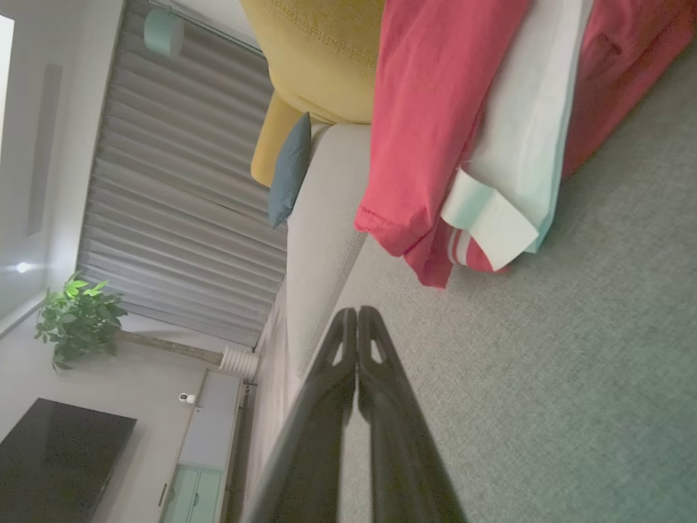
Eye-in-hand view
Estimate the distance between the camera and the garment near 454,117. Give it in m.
0.18 m
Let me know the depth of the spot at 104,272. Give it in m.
3.87 m
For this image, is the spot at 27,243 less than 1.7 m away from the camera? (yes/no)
no
